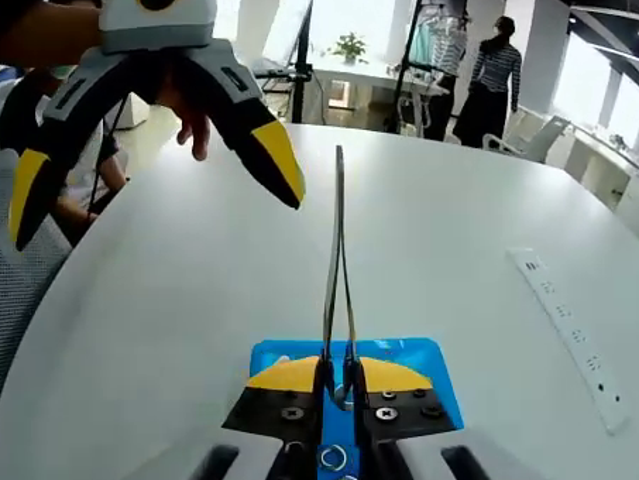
From the lens, point x=346, y=3 is about 2909 mm away.
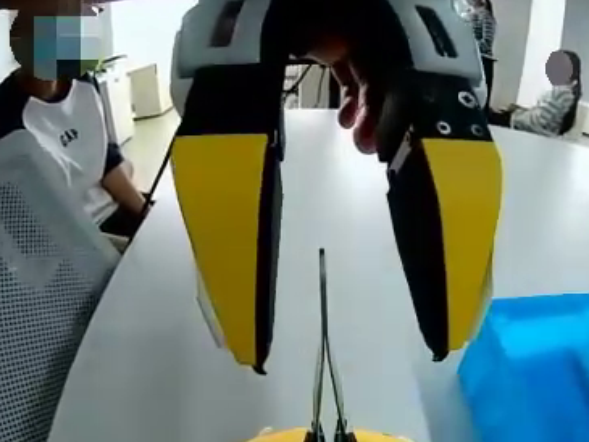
From the lens, point x=247, y=147 is about 68 mm away.
